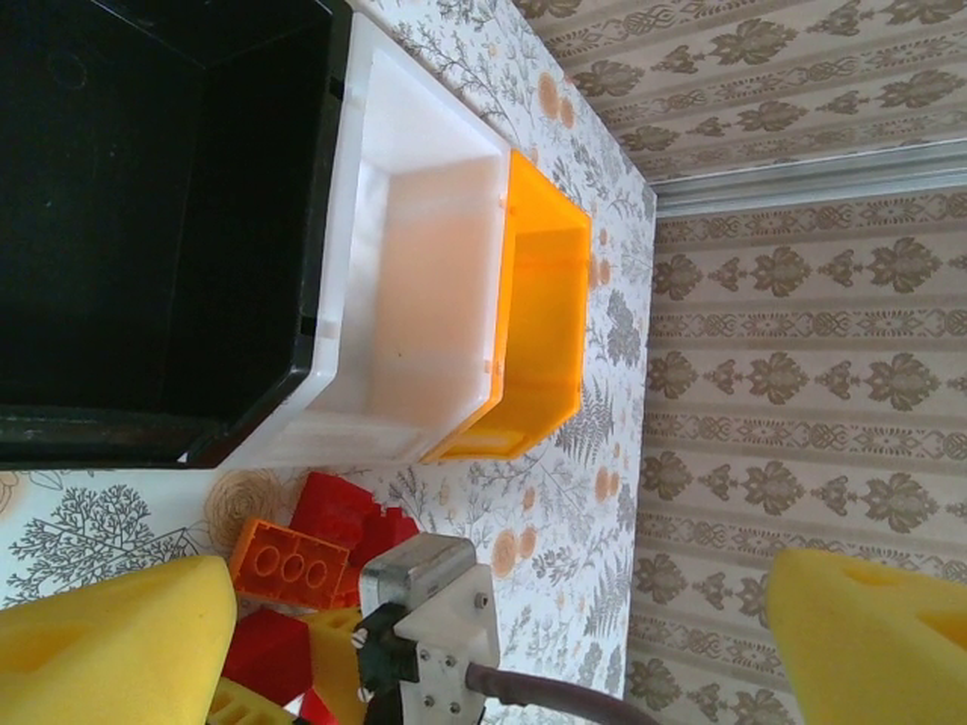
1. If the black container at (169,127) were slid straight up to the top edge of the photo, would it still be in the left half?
yes
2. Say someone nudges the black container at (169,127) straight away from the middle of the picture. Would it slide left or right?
left
